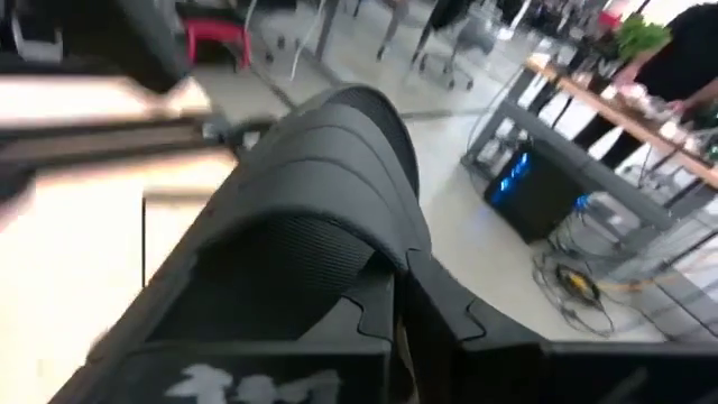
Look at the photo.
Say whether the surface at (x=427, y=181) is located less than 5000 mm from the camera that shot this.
yes
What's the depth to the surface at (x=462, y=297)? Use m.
In this image, the depth of the surface at (x=462, y=297) is roughly 0.074 m.
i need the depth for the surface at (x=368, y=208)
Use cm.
From the viewpoint of this photo, the surface at (x=368, y=208) is 9.7 cm away.
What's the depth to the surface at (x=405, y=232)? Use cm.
From where the picture was taken, the surface at (x=405, y=232) is about 11.0 cm away.
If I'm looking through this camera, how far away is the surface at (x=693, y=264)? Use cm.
The distance between the lens and the surface at (x=693, y=264) is 226.4 cm.
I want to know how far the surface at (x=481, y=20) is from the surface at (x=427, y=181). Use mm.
The straight-line distance between the surface at (x=481, y=20) and the surface at (x=427, y=181) is 2156 mm.
